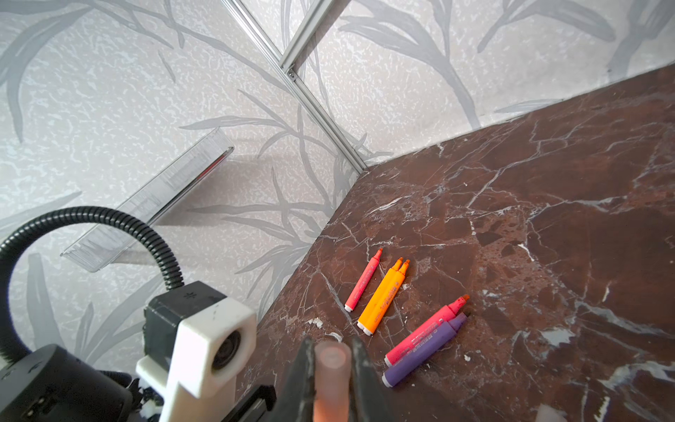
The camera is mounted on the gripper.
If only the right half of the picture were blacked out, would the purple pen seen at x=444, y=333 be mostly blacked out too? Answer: Yes
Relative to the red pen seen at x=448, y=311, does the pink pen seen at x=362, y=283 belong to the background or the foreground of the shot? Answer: The background
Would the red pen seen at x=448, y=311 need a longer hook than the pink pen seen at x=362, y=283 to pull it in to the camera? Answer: No
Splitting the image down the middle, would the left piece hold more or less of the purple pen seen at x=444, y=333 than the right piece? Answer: Less
